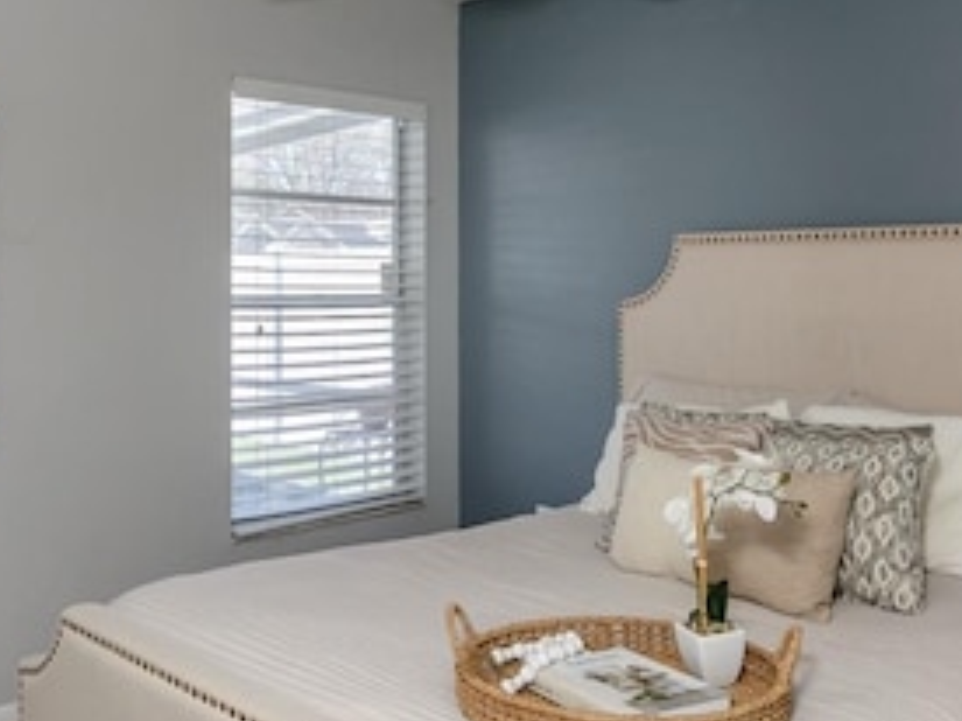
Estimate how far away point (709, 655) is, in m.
1.876
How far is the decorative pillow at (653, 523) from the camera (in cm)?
271.7
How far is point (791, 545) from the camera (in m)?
2.385
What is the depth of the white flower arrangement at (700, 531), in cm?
193.4
